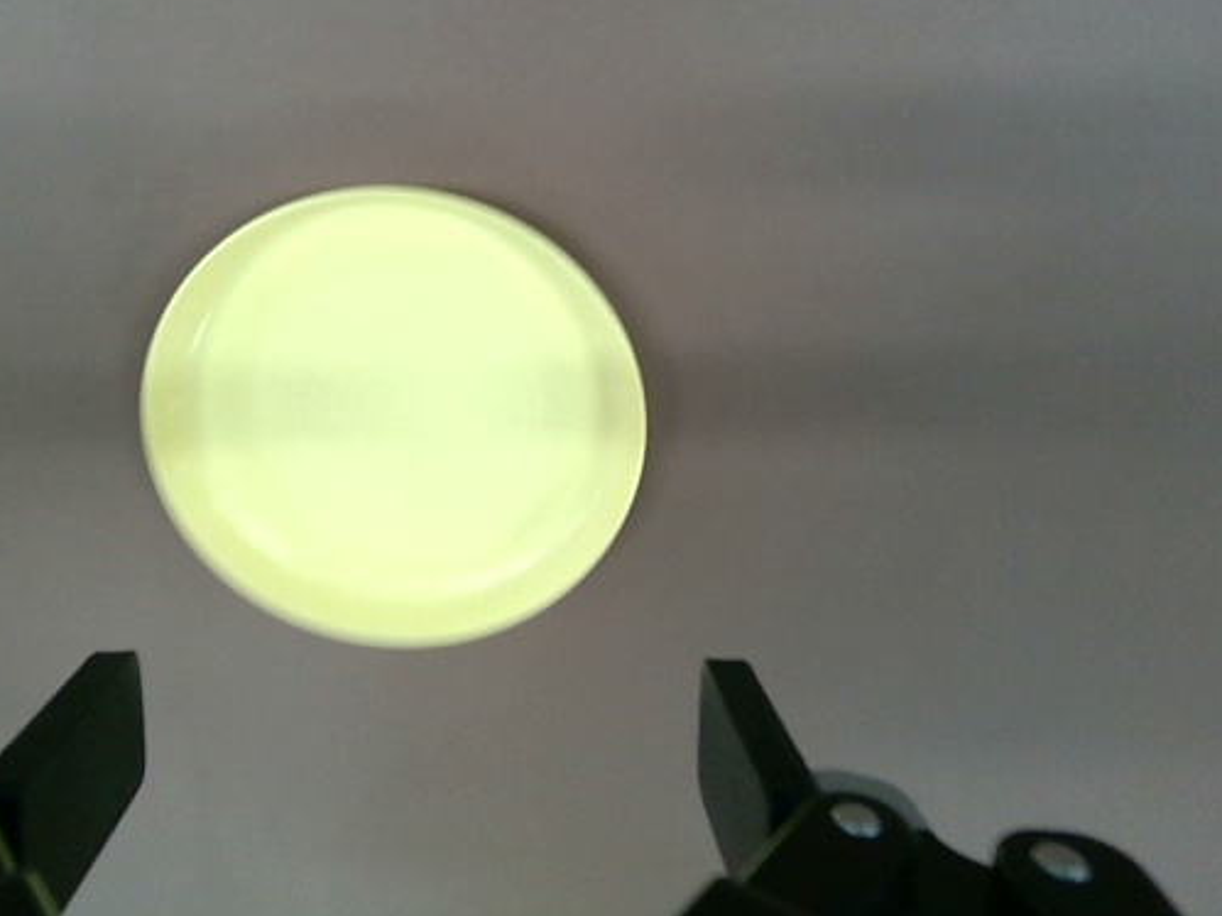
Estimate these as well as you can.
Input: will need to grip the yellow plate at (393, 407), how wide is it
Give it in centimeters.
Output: 18.6
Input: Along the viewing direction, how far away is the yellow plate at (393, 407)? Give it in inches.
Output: 14.2
